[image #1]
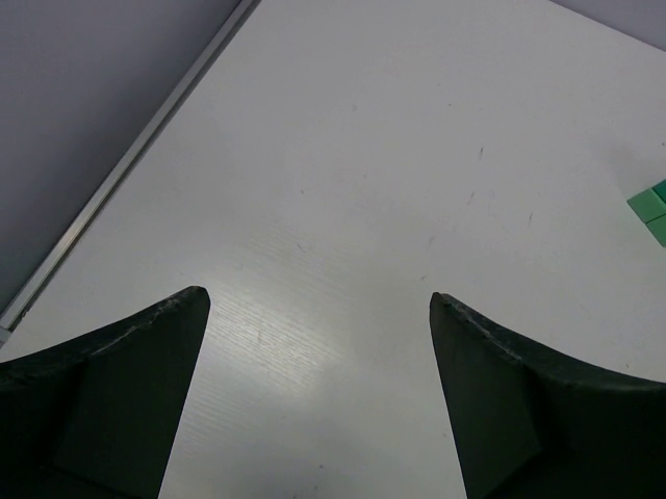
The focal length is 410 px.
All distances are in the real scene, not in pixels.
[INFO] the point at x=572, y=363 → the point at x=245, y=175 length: 34.8 centimetres
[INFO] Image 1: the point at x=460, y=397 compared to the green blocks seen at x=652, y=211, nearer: the point at x=460, y=397
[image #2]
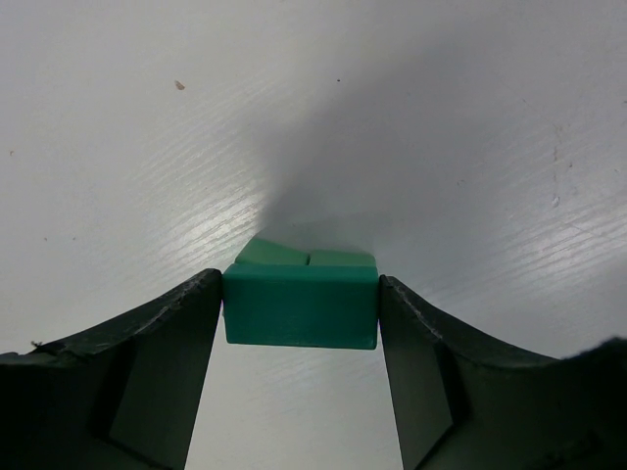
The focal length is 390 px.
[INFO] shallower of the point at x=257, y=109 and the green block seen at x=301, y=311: the green block seen at x=301, y=311
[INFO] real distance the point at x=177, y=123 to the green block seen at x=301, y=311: 10.3 centimetres
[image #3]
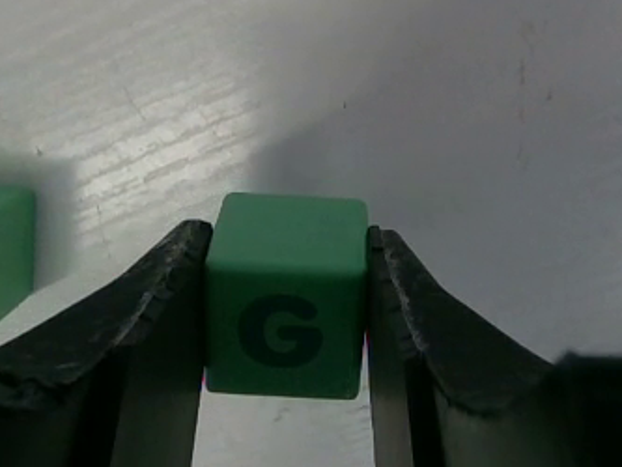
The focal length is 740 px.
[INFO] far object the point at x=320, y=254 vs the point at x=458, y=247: the point at x=458, y=247
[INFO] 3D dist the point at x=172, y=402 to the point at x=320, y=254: 3.5 centimetres
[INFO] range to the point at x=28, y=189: 18.4 centimetres
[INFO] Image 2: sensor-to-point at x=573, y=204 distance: 17.0 centimetres
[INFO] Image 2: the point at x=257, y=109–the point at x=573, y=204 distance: 14.7 centimetres
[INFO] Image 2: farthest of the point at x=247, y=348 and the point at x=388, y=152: the point at x=247, y=348
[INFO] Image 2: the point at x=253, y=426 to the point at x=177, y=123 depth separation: 4.6 centimetres
